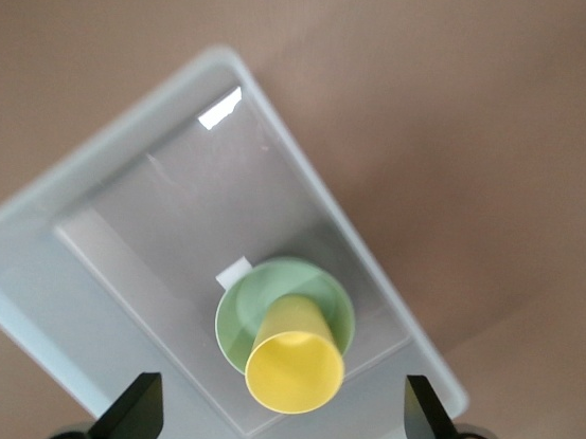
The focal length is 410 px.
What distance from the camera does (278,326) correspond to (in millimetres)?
320

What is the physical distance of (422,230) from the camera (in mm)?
383

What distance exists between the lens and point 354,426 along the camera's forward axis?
1.277ft

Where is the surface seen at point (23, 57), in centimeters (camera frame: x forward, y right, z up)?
(34.3, -21.8, 13.2)

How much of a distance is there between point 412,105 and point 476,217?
0.123 metres

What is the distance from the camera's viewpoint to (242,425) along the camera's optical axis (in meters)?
0.449

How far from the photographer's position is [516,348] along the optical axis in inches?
16.57

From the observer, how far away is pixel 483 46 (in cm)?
33.7

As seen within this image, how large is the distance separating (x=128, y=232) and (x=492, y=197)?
13.31 inches

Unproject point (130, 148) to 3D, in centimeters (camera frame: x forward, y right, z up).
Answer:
(33.7, -13.0, 5.7)

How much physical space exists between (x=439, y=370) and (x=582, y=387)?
0.833 ft

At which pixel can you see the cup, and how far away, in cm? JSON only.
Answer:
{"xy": [293, 364], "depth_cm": 34.5}

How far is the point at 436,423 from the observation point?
0.113 metres

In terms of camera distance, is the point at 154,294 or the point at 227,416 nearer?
the point at 154,294

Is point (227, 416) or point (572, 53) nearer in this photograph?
point (572, 53)

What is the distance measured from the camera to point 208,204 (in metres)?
0.376

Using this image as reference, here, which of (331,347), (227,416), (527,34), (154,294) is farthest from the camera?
(227,416)

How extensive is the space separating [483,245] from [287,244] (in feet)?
0.620
